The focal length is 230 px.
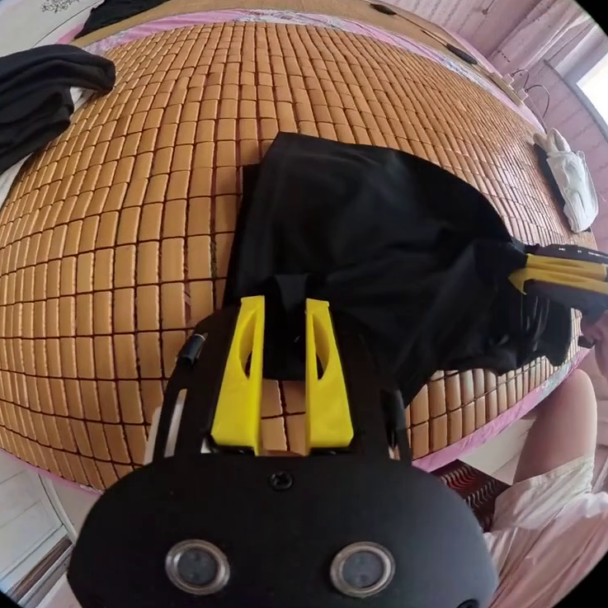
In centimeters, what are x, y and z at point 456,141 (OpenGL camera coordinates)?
(28.8, 29.7, -31.4)

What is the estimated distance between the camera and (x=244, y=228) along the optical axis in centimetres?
19.8

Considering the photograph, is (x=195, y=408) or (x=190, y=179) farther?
(x=190, y=179)

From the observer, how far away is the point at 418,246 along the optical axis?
0.779ft

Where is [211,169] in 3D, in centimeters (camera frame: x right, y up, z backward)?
(-9.8, 14.5, -21.3)

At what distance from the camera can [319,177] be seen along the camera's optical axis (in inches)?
8.42

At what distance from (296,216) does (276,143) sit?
0.097 m

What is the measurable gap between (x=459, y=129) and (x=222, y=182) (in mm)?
471

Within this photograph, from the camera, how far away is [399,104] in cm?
29.9

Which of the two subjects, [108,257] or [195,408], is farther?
[108,257]

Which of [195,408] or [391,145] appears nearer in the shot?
[195,408]

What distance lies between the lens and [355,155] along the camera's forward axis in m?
0.228

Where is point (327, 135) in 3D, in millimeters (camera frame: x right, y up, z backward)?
(33, 216, -253)

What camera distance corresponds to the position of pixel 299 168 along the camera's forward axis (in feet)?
0.697

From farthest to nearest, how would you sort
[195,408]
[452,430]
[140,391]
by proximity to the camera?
[452,430]
[140,391]
[195,408]

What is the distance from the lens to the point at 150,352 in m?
0.175

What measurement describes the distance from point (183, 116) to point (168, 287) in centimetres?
23.6

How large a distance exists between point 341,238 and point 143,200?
0.211m

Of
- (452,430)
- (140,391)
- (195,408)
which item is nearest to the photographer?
(195,408)

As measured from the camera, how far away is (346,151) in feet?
0.756

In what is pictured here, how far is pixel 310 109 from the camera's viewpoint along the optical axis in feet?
0.842

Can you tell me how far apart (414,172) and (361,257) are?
0.159 metres
